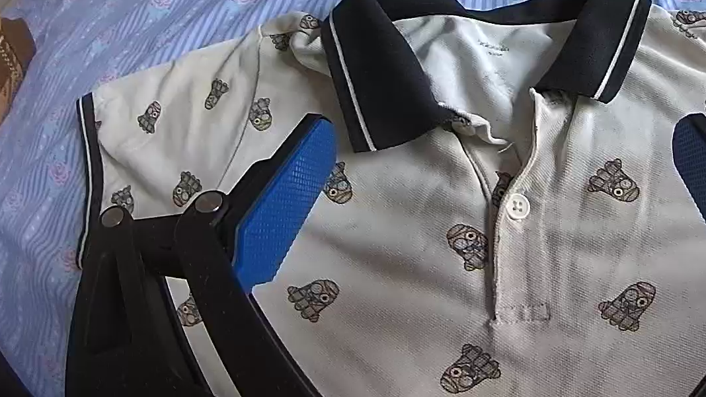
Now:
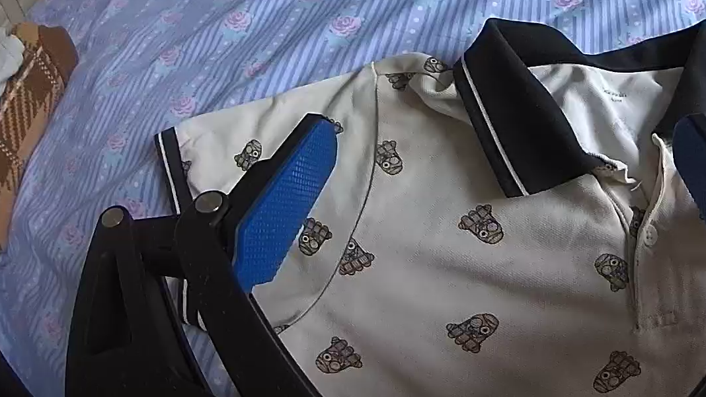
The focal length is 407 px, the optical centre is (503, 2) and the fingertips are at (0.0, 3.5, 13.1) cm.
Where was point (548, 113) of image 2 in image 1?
[401, 62]
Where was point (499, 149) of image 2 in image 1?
[353, 102]
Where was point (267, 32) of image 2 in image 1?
[185, 8]
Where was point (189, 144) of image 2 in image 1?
[101, 106]
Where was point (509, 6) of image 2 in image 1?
out of view
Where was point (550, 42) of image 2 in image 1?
out of view
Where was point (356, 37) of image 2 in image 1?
[254, 4]
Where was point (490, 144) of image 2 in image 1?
[346, 98]
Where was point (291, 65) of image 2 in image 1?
[195, 33]
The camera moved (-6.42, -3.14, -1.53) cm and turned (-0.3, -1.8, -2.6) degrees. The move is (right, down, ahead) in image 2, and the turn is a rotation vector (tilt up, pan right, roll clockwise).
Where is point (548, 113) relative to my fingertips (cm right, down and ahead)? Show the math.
Same point in image 1: (401, 62)
Lens distortion: small
With the camera's turn undone = (401, 62) rotated by (0.3, 1.8, 2.6) degrees = (412, 55)
Parallax in x = 412 - 548 = -136 px
Pixels from centre = 412 - 503 = -91 px
Depth = (focal length * move right - pixels from centre * move ahead) / parallax = (407 * (-6.42) - (-91) * (-1.53)) / (-136) = (-2612.94 - 139.23) / (-136) = -2752.17 / (-136) = 20.2 cm
Right of the camera: about 2.3 cm
Down from the camera: about 5.7 cm
From the fingertips = (right, down, depth) - fingertips = (2.3, 5.7, 20.2) - (0.0, 3.5, 13.1) = (2.3, 2.2, 7.1) cm
Is that point where the fingertips would close? no
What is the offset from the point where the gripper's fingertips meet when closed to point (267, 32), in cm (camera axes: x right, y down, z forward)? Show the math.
Same point in image 1: (185, 8)
Lens distortion: too large to triangulate
Depth by eye: about 26.9 cm
Right of the camera: about -17.8 cm
Down from the camera: about 2.3 cm
From the fingertips = (right, down, depth) - fingertips = (-17.8, 2.3, 26.9) - (0.0, 3.5, 13.1) = (-17.8, -1.2, 13.8) cm
Is that point where the fingertips would close? no
